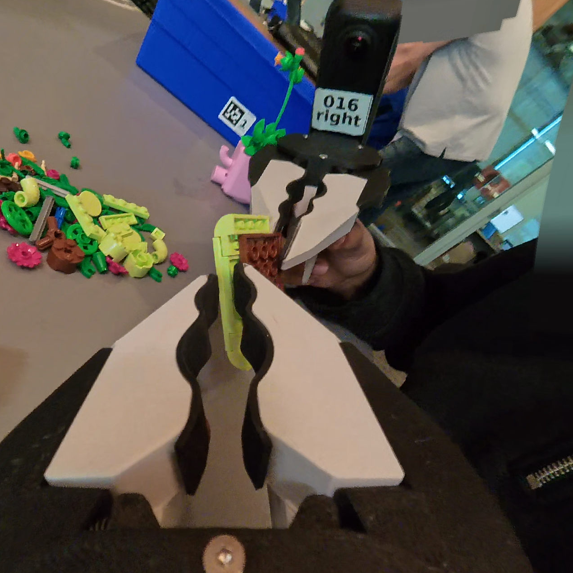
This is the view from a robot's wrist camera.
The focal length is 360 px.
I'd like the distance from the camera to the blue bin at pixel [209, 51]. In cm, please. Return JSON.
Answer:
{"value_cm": 42.7}
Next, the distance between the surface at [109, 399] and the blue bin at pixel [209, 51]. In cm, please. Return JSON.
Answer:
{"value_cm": 46.2}
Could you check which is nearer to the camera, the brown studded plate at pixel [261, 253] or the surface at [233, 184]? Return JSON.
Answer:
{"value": "brown studded plate at pixel [261, 253]"}
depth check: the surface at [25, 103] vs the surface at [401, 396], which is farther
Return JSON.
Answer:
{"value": "surface at [25, 103]"}
